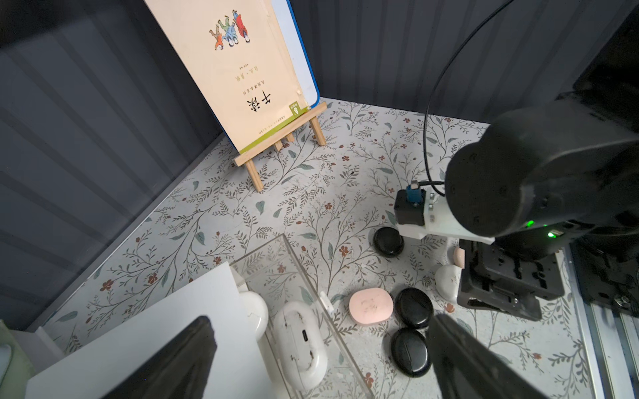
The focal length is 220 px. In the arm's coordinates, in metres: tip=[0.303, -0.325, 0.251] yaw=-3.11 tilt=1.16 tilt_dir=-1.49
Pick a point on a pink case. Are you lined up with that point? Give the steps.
Pink case: at (371, 302)
Going straight down, the gripper lands at: (343, 372)
Offset right in the image ~ 0.043 m
Offset up in the image ~ 0.067 m
Image right, in the arm's axes = (cos(yaw), sin(yaw)) = (cos(-3.11), sin(-3.11)) = (-1.000, -0.032)
Image up, in the arm's axes = (-sin(yaw), cos(yaw)) = (0.032, -1.000)
Move = offset right * image right + offset up * image up = 0.043 * (-1.000, -0.032) + 0.067 * (0.032, -1.000) = (-0.041, -0.068) m
Goal = tip + move = (0.303, -0.325) + (-0.041, -0.068) = (0.262, -0.393) m
Distance to move = sqrt((-0.041)**2 + (-0.068)**2) = 0.079 m
Lined up (within 0.02 m)? 0.079 >= 0.02, so no
